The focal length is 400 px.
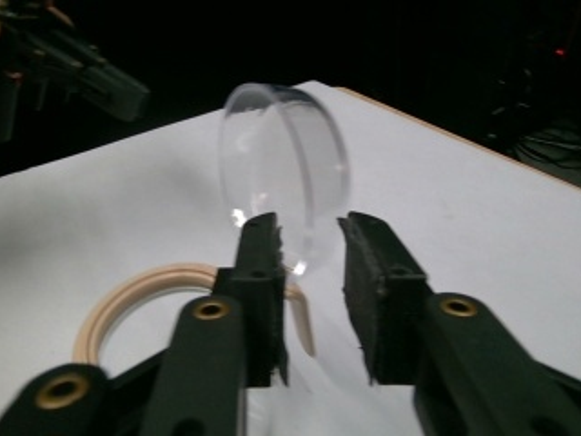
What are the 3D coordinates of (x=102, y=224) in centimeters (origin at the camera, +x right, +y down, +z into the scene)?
(-18.3, 0.6, 37.8)

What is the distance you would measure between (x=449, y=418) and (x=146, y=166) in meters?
0.451

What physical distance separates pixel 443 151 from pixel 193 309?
43.3 centimetres

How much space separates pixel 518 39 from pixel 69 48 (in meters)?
1.676

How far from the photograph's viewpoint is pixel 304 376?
0.246m

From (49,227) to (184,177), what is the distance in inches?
5.59

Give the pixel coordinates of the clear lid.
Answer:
[285, 177]

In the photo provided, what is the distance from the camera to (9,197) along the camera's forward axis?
16.62 inches

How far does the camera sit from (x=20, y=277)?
1.072 feet

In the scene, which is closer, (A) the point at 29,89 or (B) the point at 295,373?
(B) the point at 295,373

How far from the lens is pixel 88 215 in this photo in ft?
1.279

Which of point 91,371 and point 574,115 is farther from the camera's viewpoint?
point 574,115

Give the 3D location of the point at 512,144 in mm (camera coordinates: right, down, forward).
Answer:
(946, -314, 1700)

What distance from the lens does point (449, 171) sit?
417mm

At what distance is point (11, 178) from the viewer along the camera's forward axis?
45.3 centimetres

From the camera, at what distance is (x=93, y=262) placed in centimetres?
33.7

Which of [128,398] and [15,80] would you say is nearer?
[128,398]

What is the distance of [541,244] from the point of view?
32.6 cm
